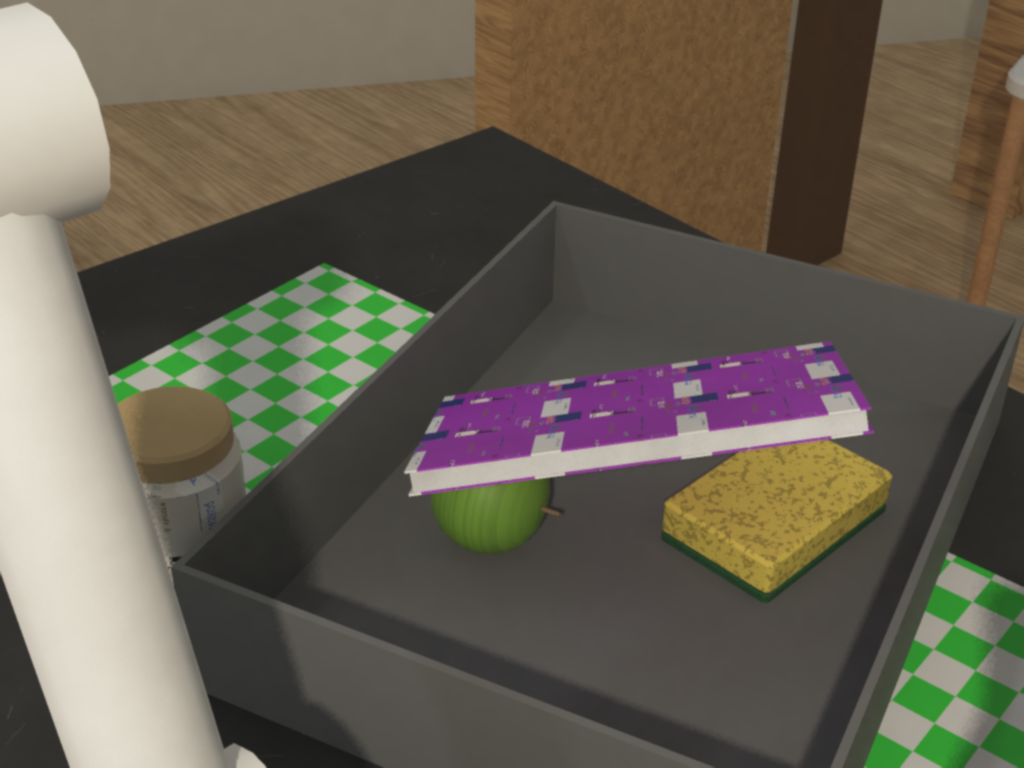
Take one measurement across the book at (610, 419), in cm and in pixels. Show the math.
Real size ~ 20.8 cm
Endpoints: (418, 446), (857, 386)
Size in pixels = sqrt((857 - 418)**2 + (446 - 386)**2) = 443 px
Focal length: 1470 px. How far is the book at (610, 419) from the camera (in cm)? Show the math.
Depth = focal length * real size / size in pixels = 1470 * 20.8 / 443 = 69.0 cm
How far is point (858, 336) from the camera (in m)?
0.90
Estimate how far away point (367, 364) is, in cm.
92.9
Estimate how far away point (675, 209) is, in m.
2.09
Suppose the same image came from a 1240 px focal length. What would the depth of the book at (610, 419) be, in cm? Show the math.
Depth = focal length * real size / size in pixels = 1240 * 20.8 / 443 = 58.2 cm
